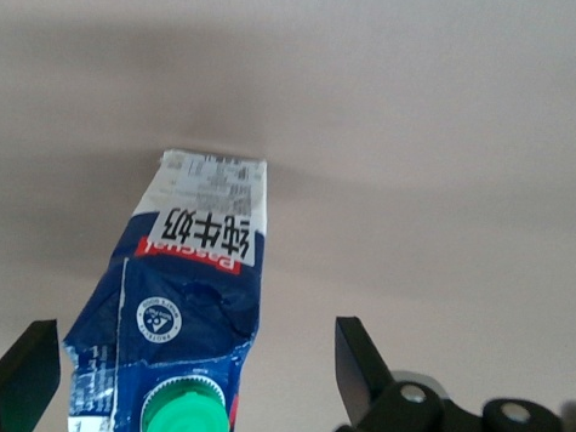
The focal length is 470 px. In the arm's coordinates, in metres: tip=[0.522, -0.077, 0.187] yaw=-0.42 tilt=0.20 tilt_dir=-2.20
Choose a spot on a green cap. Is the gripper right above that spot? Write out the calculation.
Green cap: pixel (183, 413)
Where the gripper would land: (204, 278)
Error right in the image ≈ -0.005 m
Error up in the image ≈ -0.028 m
Image right, in the arm's axes = (cos(yaw), sin(yaw)) = (cos(-0.42), sin(-0.42)) = (0.913, -0.408)
Image up, in the arm's axes = (-sin(yaw), cos(yaw)) = (0.408, 0.913)
Move = error right × image right + error up × image up = -0.005 × (0.913, -0.408) + (-0.028) × (0.408, 0.913) = (-0.016, -0.024) m
Target = tip + move = (0.522, -0.077) + (-0.016, -0.024) = (0.506, -0.101) m
Distance to move = √((-0.016)² + (-0.024)²) = 0.029 m
Lined up (within 0.02 m)? 0.029 ≥ 0.02, so no
